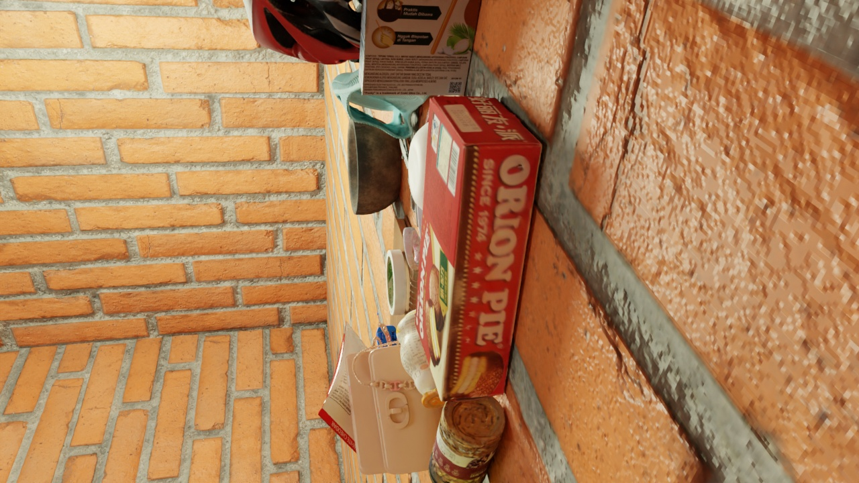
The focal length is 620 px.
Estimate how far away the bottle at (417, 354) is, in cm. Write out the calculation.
Edges: (404, 315), (432, 407)
Real size across the line of sight ≈ 10.7 cm
Size in the image = √((432 - 404)² + (407 - 315)²) = 96 px
Distance = focal length · real size / size in the image = 620 · 10.7 / 96 = 69.1 cm
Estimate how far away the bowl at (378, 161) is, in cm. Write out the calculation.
Edges: (368, 125), (368, 214)
Real size across the line of sight ≈ 14.7 cm
Size in the image = 214 - 125 = 89 px
Distance = focal length · real size / size in the image = 620 · 14.7 / 89 = 102.4 cm
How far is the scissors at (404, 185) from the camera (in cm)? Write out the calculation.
Edges: (399, 140), (413, 226)
Real size across the line of sight ≈ 12.3 cm
Size in the image = √((413 - 399)² + (226 - 140)²) = 87 px
Distance = focal length · real size / size in the image = 620 · 12.3 / 87 = 87.7 cm
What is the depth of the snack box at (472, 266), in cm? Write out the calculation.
Edges: (486, 97), (468, 398)
Real size across the line of sight ≈ 25.4 cm
Size in the image = √((486 - 468)² + (398 - 97)²) = 302 px
Distance = focal length · real size / size in the image = 620 · 25.4 / 302 = 52.1 cm
